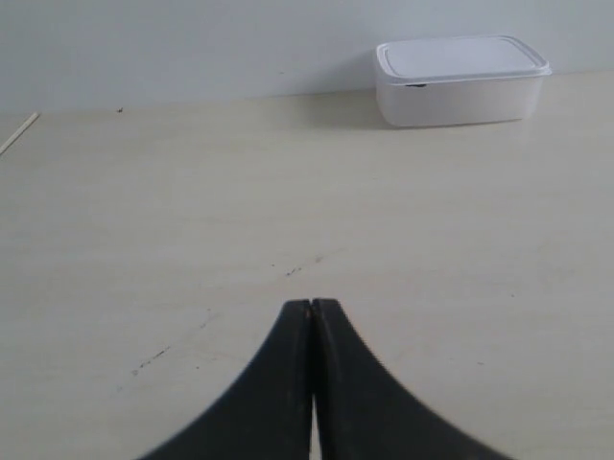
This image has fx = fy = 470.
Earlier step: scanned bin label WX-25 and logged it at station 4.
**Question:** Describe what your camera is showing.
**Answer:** A dark, pointed gripper reaches over a mostly empty, lightly marked pale surface, with a white box-like object at the back near a light grey wall.

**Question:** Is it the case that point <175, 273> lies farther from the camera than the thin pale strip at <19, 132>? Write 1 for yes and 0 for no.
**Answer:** 0

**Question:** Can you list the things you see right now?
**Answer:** I see a white rectangular container, a pale tabletop, a light wall, a thin pale strip and my dark gripper.

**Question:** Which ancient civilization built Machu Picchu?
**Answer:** The Inca

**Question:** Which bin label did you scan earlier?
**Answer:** The bin label I scanned was WX-25.

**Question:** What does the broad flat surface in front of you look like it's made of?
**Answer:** Pale wood or wood laminate

